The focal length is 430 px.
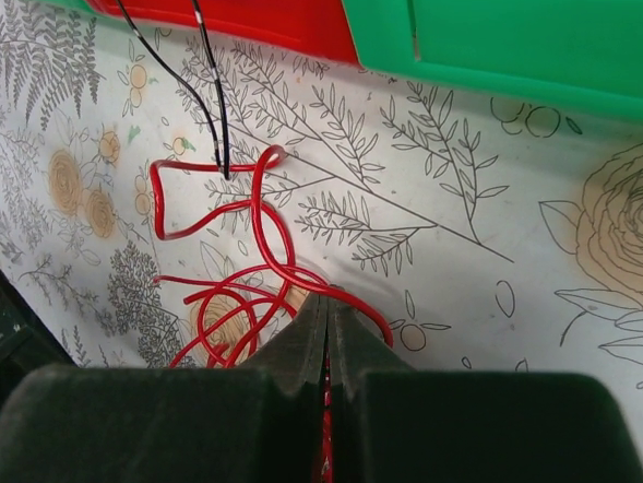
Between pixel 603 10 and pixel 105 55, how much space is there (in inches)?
8.79

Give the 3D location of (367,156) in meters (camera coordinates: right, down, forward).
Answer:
(0.015, -0.028, 0.141)

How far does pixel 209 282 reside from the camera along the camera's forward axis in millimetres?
196

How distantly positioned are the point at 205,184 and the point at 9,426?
0.163 meters

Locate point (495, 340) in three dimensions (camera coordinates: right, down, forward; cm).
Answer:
(5.2, 2.9, 12.6)

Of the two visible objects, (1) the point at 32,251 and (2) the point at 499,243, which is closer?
(2) the point at 499,243

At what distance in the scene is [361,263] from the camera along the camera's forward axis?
0.148 metres

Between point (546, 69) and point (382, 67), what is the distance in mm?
36

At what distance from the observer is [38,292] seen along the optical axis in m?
0.306

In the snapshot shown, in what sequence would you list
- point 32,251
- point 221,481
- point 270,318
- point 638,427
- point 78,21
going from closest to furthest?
point 221,481 → point 638,427 → point 270,318 → point 78,21 → point 32,251

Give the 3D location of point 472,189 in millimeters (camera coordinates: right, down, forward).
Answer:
(44, -15, 123)

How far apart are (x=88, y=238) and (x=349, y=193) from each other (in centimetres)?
18.2

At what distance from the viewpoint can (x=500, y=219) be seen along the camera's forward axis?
12.0 cm

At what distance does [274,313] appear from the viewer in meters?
0.161

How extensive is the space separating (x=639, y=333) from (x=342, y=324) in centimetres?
7.5

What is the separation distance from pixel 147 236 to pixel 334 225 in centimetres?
11.4

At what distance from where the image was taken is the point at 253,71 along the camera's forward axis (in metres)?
0.164

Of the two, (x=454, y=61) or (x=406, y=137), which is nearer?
(x=454, y=61)

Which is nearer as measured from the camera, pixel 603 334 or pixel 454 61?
pixel 454 61

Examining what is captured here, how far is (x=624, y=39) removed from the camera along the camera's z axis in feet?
0.219

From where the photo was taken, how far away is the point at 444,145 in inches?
4.96

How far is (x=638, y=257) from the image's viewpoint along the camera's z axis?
4.03 inches

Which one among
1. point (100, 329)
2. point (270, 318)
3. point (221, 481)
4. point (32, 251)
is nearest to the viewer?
point (221, 481)
